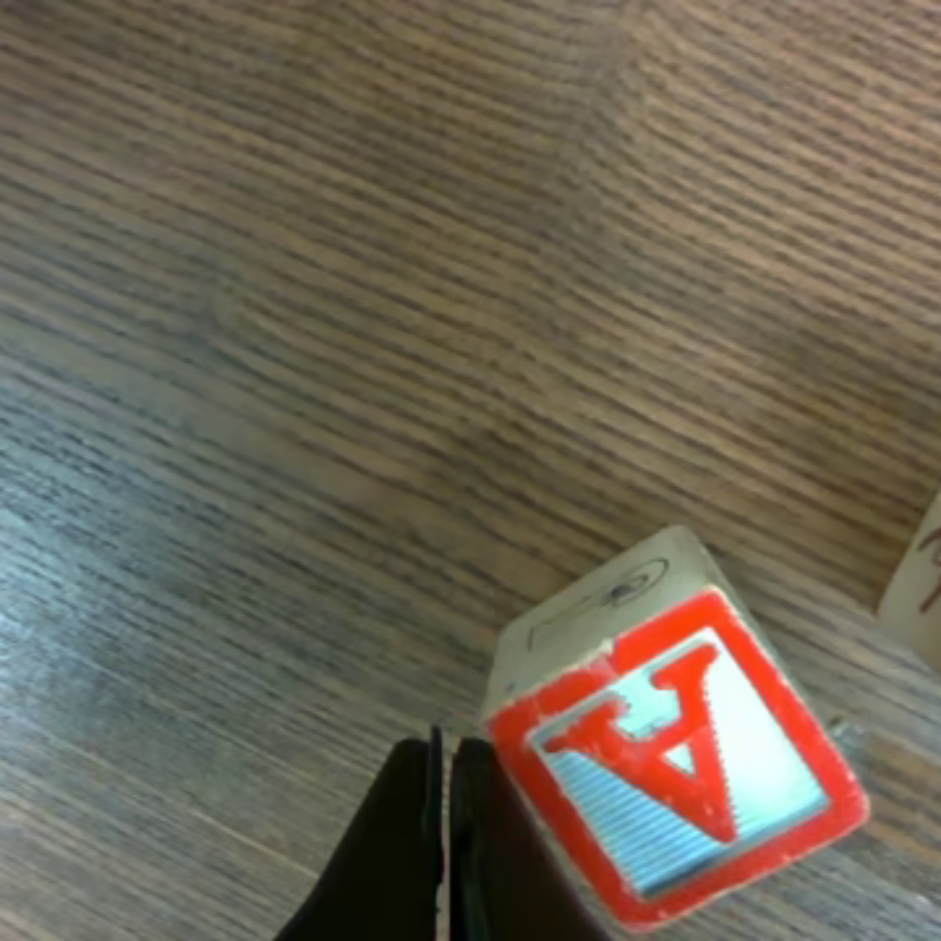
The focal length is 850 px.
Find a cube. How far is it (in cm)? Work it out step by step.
Location: (670, 756)
Opposite edges: (563, 593), (750, 879)
Apparent span = √((750 - 563)² + (879 - 593)²) = 342 px
True span ≈ 3.8 cm
Depth = focal length · true span / apparent span = 850 · 3.8 / 342 = 9.4 cm
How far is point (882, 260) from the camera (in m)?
0.10
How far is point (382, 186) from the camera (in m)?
0.11
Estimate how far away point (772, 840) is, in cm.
8.8
